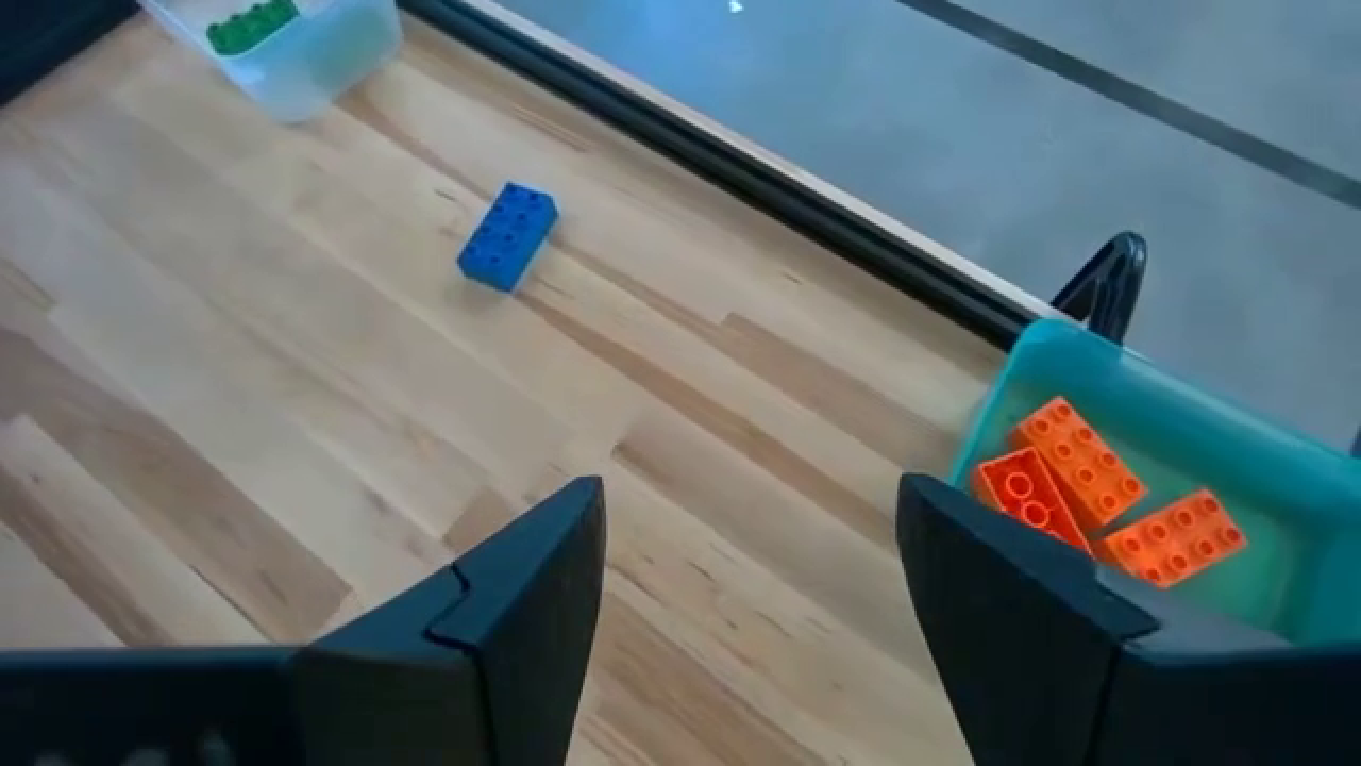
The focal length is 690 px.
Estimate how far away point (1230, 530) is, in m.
0.343
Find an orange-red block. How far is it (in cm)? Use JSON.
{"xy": [1183, 539], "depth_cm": 34.1}
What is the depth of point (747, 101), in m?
1.595
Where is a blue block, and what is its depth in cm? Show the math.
Position in the image: (513, 230)
Edges: (480, 282), (536, 191)
Size in pixels = √((536 − 480)² + (282 − 191)²) = 107 px
True size ≈ 6.7 cm
Depth = focal length × true size / size in pixels = 690 × 6.7 / 107 = 43.2 cm
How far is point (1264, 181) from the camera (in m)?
1.503
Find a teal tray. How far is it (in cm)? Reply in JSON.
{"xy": [1194, 445], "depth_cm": 35.7}
